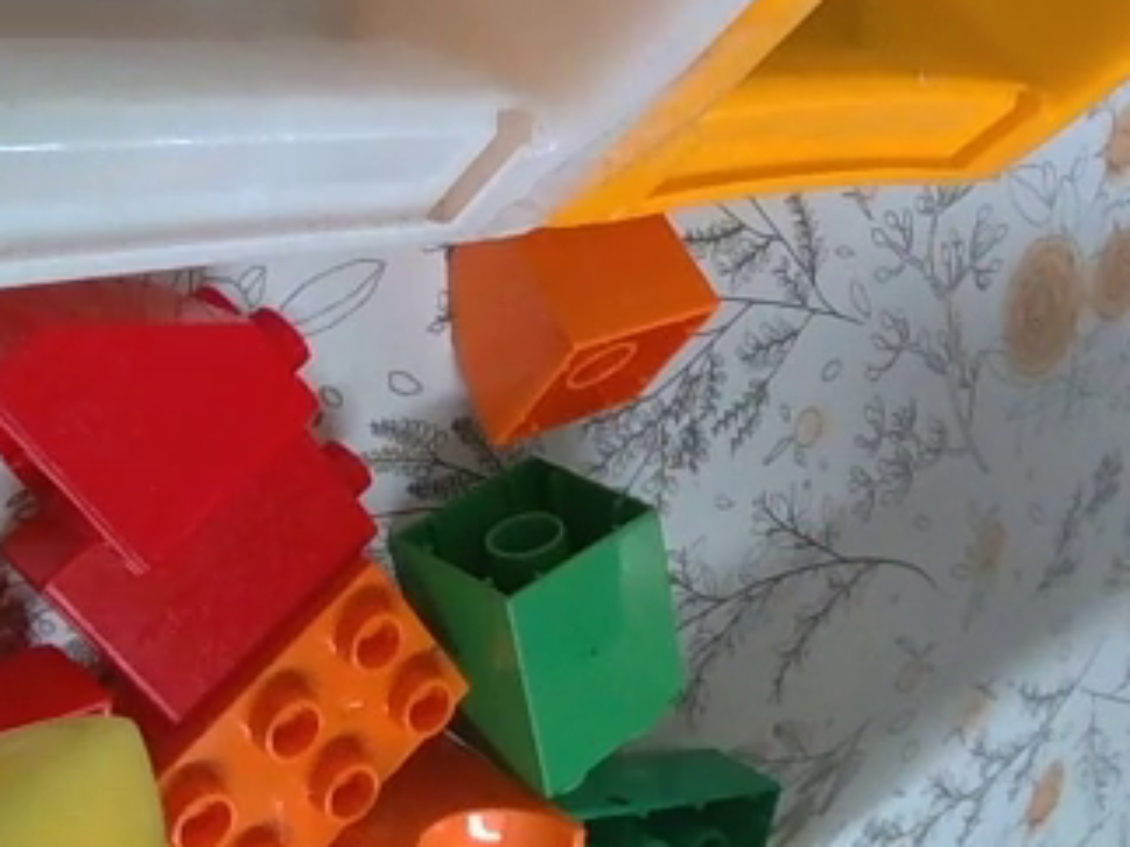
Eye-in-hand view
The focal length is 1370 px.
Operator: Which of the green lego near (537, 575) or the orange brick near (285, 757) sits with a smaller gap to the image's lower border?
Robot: the orange brick
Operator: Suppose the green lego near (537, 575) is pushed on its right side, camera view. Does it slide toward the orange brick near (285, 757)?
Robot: yes
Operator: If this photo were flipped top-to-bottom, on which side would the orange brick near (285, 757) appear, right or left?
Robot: left
